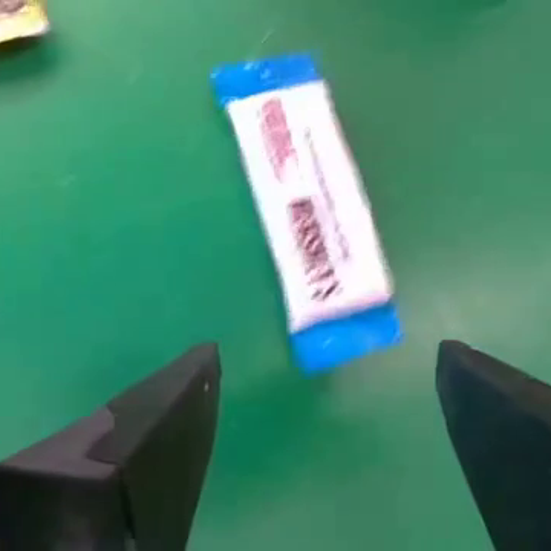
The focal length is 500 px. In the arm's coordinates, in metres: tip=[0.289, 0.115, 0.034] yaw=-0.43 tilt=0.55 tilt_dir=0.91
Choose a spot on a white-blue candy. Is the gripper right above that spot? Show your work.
White-blue candy: at (306, 213)
Where the gripper would land: (305, 367)
Offset right in the image ≈ -0.001 m
Offset up in the image ≈ 0.045 m
Image right, in the arm's axes = (cos(yaw), sin(yaw)) = (cos(-0.43), sin(-0.43)) = (0.909, -0.417)
Image up, in the arm's axes = (-sin(yaw), cos(yaw)) = (0.417, 0.909)
Move = offset right × image right + offset up × image up = -0.001 × (0.909, -0.417) + 0.045 × (0.417, 0.909) = (0.018, 0.041) m
New position = tip + move = (0.289, 0.115) + (0.018, 0.041) = (0.307, 0.156) m
Length of the move = √(0.018² + 0.041²) = 0.045 m
Lined up (within 0.02 m)? 0.045 ≥ 0.02, so no
